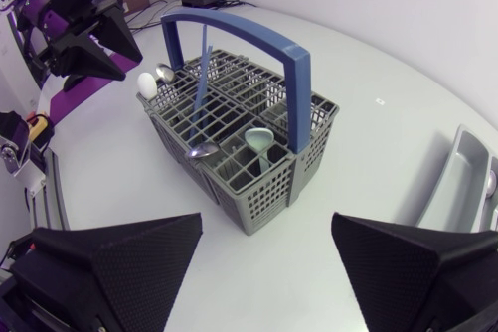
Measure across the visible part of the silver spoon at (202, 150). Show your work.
Real span ~ 2.7 cm
Endpoints: (188, 156), (217, 144)
Apparent span = sqrt((217 - 188)**2 + (156 - 144)**2) = 31 px
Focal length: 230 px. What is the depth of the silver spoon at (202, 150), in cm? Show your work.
Depth = focal length * real span / apparent span = 230 * 2.7 / 31 = 20.0 cm
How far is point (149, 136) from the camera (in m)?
0.374
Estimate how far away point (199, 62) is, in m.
0.297
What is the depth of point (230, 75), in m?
0.272
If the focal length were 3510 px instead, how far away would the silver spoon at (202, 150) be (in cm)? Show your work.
Depth = focal length * real span / apparent span = 3510 * 2.7 / 31 = 305.7 cm
